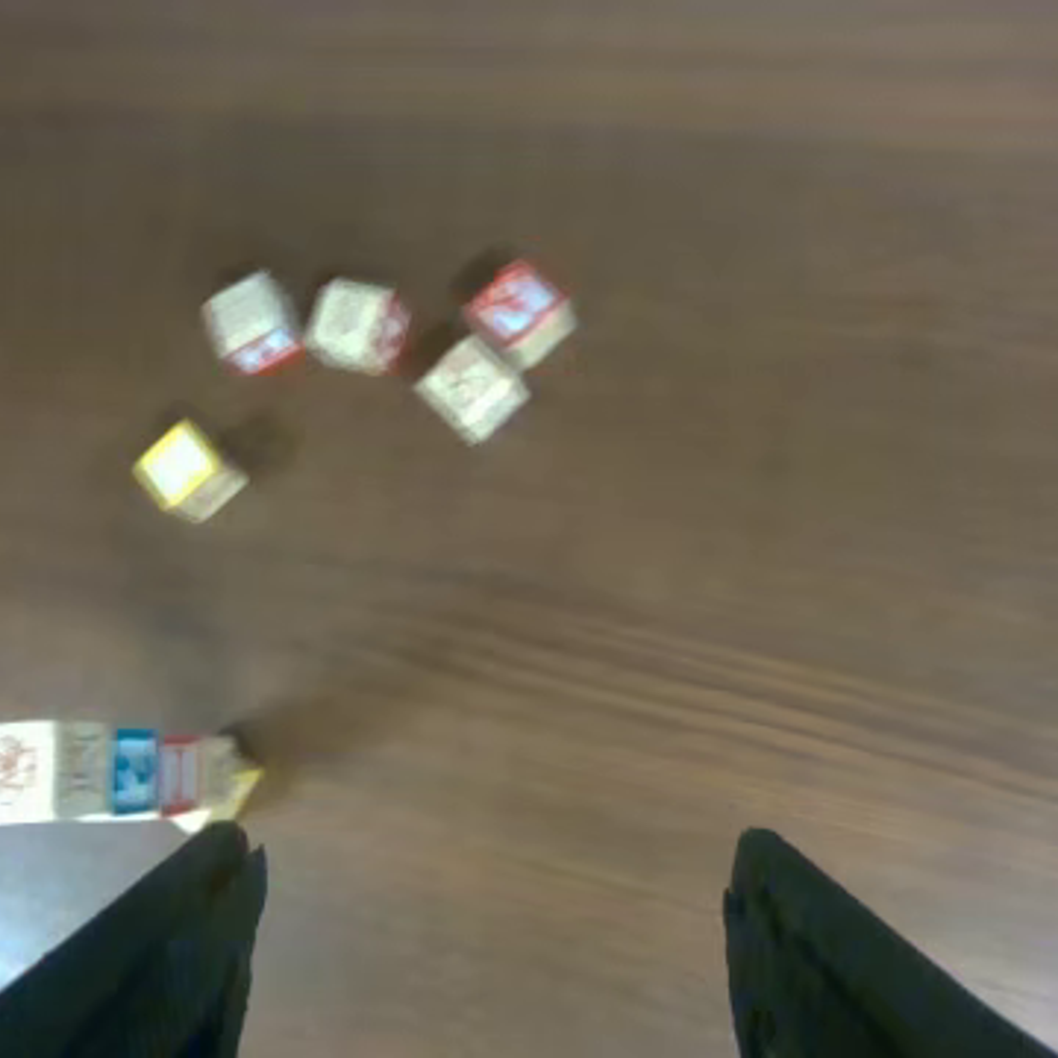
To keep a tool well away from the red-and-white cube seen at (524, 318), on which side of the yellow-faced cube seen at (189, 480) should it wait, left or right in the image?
left
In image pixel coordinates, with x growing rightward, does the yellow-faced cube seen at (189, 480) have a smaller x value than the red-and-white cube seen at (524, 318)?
yes
